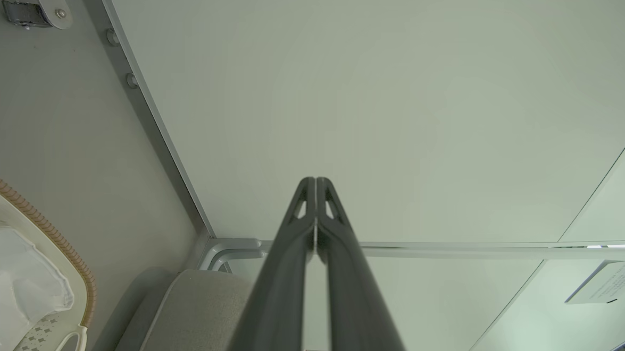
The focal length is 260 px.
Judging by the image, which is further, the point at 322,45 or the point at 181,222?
the point at 181,222

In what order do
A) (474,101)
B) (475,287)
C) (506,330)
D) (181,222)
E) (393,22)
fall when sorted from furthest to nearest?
1. (506,330)
2. (475,287)
3. (181,222)
4. (474,101)
5. (393,22)

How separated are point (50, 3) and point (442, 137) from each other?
760mm

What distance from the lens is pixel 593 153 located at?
57.5 cm

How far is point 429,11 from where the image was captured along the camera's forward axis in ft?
1.457

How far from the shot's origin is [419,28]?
1.516ft

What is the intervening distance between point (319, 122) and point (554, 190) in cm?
62.5

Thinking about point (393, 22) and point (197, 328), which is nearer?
point (393, 22)

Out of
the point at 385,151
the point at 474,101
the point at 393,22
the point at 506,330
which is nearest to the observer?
the point at 393,22

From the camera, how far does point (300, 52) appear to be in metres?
0.507

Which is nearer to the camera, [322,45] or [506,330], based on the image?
[322,45]

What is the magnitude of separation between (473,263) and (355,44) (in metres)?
0.793

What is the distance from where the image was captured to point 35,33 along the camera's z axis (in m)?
0.398

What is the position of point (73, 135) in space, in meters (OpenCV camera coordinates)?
(-0.464, -0.077, 0.477)

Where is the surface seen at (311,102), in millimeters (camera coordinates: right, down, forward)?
(-1, -162, 569)

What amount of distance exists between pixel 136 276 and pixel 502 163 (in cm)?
94.3

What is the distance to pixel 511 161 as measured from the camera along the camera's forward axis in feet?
2.006

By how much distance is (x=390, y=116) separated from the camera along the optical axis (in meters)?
0.572

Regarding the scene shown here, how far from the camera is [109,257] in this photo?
1.834 feet

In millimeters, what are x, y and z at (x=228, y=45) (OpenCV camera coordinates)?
(-167, -261, 507)

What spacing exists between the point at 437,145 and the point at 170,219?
770 millimetres

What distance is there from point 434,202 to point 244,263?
2.223ft

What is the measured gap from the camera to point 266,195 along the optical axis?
0.748 m
